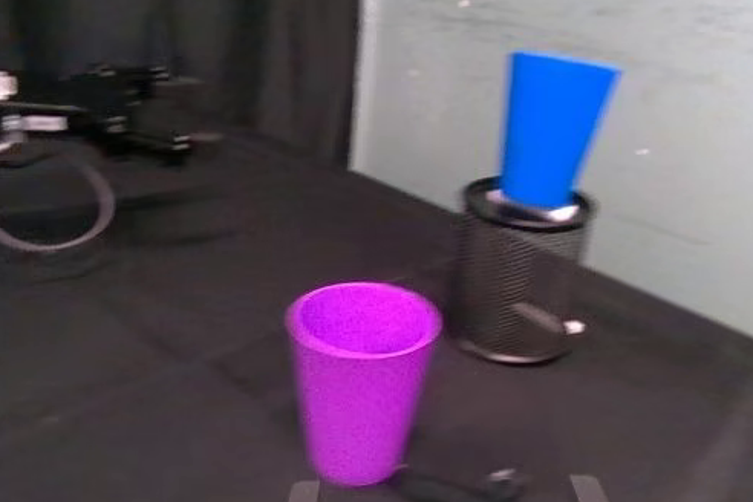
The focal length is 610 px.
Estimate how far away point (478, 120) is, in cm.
92.7
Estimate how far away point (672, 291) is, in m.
0.796
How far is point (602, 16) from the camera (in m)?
0.753
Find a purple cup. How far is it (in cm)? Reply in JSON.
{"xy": [363, 378], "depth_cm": 24.4}
